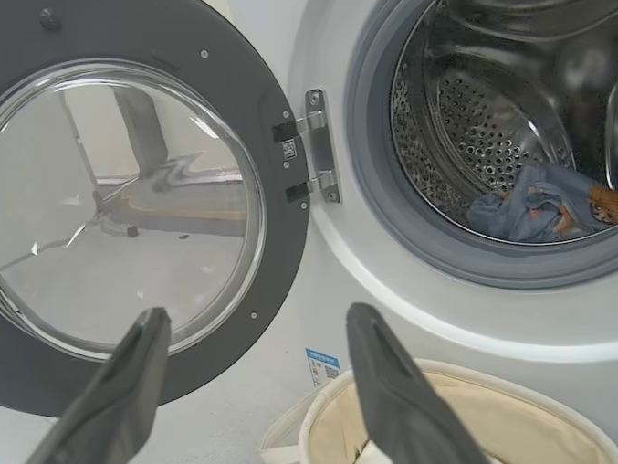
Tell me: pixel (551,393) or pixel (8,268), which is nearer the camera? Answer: pixel (8,268)
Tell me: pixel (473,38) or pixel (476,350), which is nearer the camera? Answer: pixel (476,350)
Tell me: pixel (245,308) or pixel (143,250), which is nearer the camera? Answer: pixel (143,250)
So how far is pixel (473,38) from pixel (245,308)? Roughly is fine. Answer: about 0.56 metres
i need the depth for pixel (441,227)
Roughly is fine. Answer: about 0.56 metres
